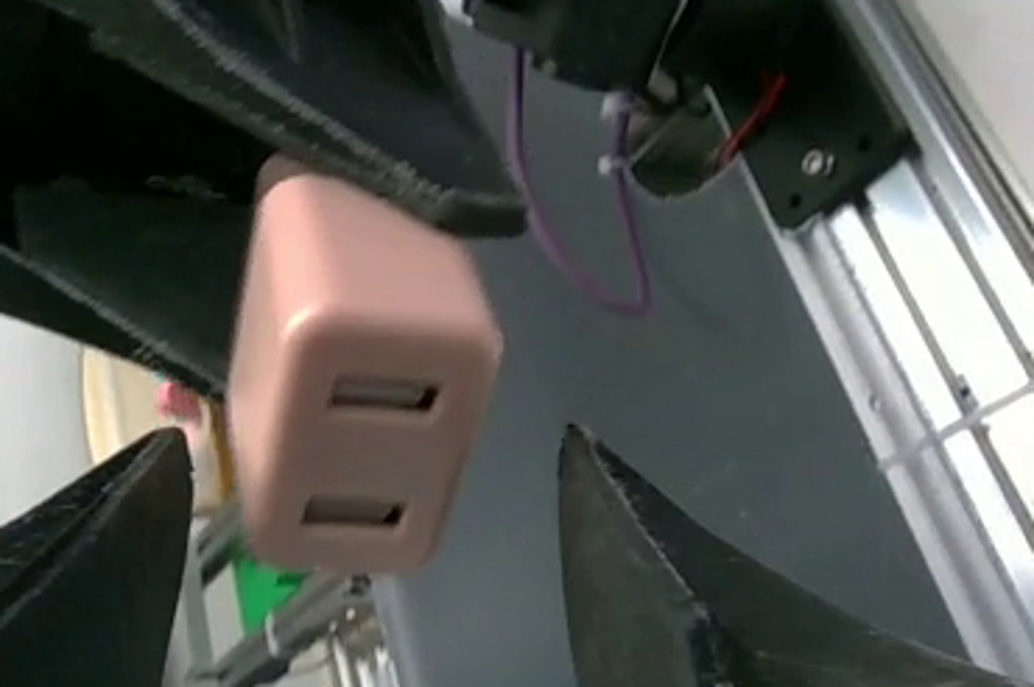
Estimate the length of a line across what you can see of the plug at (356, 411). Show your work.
Real span ≈ 4.7 cm
Opposite edges: (330, 569), (390, 206)
Span in pixels = √((390 - 330)² + (569 - 206)²) = 368 px
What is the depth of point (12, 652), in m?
0.082
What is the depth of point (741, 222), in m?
0.514
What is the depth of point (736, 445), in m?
0.509
